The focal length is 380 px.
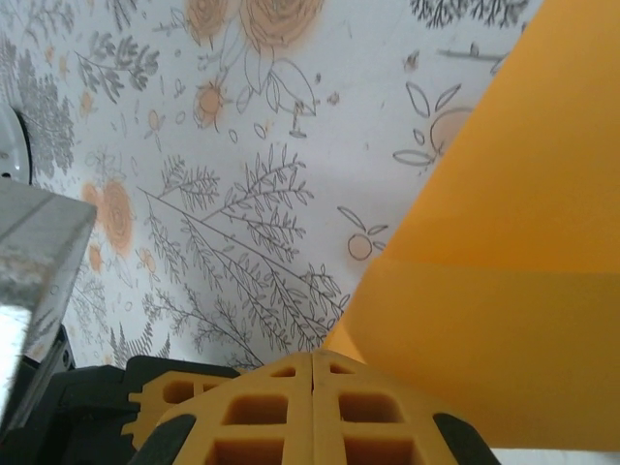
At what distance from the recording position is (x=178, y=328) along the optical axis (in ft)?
0.656

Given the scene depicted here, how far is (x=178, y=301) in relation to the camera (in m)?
0.196

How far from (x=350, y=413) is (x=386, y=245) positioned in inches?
1.94

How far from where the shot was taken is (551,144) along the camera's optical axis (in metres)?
0.075

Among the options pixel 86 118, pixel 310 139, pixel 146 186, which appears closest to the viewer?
pixel 310 139

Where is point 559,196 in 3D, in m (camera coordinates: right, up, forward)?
(0.048, 0.007, 0.073)

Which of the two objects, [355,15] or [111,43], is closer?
[355,15]

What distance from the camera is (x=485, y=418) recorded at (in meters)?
0.066

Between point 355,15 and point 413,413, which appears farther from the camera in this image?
point 355,15

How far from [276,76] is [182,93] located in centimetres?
6.1

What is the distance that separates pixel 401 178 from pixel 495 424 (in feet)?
0.201

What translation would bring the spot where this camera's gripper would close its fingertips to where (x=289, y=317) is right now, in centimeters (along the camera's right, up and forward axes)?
(-0.9, 0.3, 4.8)

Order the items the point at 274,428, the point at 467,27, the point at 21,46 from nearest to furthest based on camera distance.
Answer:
the point at 274,428 → the point at 467,27 → the point at 21,46

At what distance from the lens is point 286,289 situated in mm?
140

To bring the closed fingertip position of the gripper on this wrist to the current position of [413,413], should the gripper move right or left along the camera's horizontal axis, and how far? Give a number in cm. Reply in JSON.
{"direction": "right", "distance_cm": 1.7}

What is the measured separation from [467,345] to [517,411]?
0.013 metres

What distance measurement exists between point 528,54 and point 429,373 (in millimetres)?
67

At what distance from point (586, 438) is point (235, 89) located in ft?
0.462

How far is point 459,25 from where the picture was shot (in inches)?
3.47

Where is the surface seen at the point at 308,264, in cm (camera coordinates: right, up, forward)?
(-0.1, -1.1, 13.1)

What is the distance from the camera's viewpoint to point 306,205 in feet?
0.419

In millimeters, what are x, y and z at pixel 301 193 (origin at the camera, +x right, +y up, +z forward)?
(-3, 13, 129)

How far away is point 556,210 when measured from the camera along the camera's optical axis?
7.4cm

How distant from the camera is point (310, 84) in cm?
12.0

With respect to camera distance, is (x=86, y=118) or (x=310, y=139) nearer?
(x=310, y=139)

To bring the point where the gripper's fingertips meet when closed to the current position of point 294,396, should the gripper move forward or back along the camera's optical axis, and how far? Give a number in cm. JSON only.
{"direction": "back", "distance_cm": 2.3}

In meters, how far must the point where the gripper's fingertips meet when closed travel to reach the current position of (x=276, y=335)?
0.056
